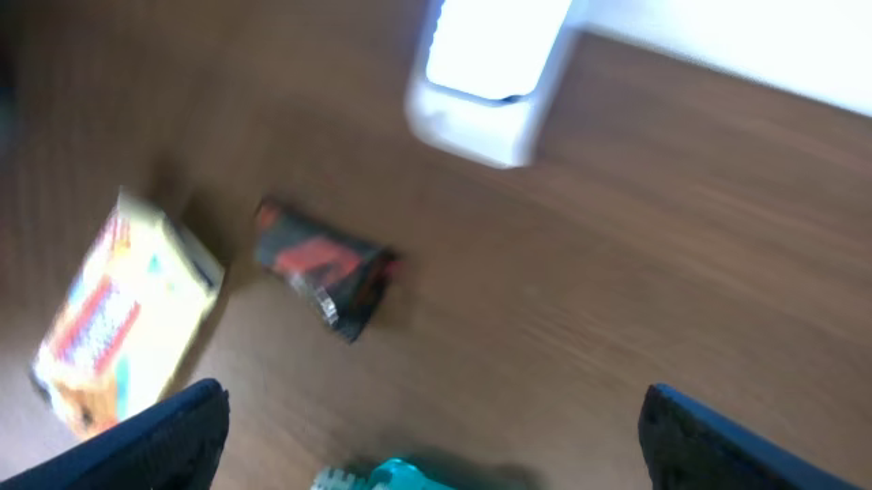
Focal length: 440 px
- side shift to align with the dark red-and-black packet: Left: 0.077 meters
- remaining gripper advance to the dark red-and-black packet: 0.240 meters
